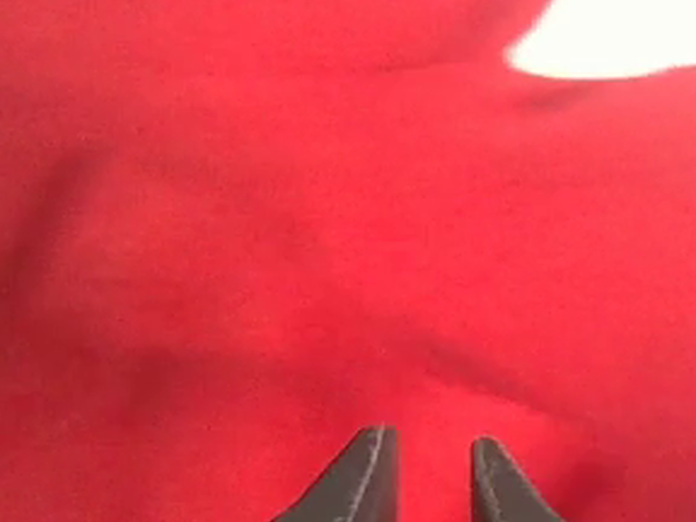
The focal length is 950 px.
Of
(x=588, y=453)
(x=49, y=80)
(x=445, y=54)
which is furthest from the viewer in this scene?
(x=588, y=453)

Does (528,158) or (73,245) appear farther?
(528,158)

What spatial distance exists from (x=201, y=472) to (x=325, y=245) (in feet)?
0.191

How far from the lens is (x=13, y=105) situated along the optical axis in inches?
7.80

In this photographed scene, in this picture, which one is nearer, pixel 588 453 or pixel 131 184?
pixel 131 184

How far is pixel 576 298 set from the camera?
0.241 metres

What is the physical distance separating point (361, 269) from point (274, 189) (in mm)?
27

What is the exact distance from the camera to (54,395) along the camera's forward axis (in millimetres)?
203

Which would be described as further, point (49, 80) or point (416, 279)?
point (416, 279)

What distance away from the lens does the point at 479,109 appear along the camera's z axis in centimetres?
22.9

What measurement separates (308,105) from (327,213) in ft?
0.080

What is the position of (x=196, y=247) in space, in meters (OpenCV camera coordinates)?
(-0.032, -0.003, 0.210)

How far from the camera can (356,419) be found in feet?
0.738

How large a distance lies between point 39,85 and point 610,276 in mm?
142

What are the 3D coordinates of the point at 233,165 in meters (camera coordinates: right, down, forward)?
(-0.024, -0.020, 0.212)

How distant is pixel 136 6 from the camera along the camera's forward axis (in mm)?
204

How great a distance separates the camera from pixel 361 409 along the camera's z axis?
0.739 ft

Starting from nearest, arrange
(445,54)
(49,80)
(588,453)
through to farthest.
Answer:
(49,80), (445,54), (588,453)

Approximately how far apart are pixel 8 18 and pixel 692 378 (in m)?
0.189

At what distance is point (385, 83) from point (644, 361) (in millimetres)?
102

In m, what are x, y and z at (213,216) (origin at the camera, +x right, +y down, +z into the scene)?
(-0.029, -0.009, 0.211)

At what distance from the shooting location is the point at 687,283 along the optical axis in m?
0.251

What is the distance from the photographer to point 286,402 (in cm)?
21.9
